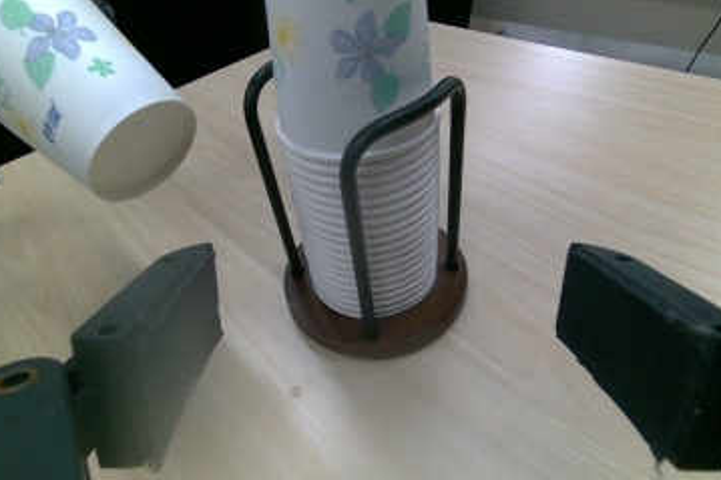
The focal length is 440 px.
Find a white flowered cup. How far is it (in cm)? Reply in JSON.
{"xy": [85, 101], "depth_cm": 15.7}
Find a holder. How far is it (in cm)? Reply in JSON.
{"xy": [380, 338], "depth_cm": 22.2}
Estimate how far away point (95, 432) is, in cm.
6.4
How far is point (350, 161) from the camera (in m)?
0.149
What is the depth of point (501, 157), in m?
0.340
